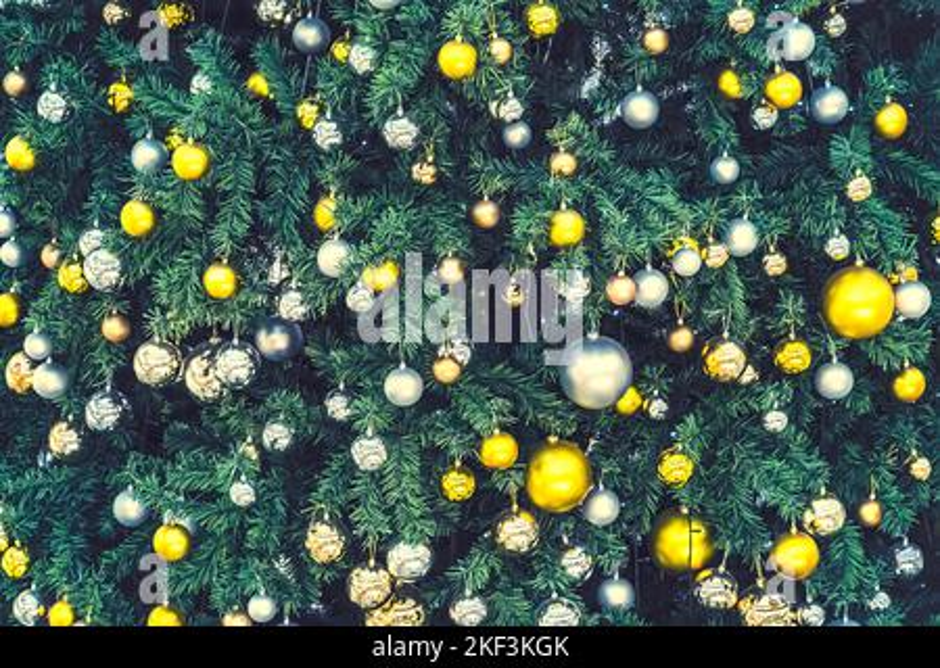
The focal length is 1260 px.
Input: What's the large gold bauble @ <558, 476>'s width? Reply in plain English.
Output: Around 0.15 meters, I'd say.
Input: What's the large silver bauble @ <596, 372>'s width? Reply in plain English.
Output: Around 0.15 meters, I'd say.
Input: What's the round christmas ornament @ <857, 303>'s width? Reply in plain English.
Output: Around 0.15 meters, I'd say.
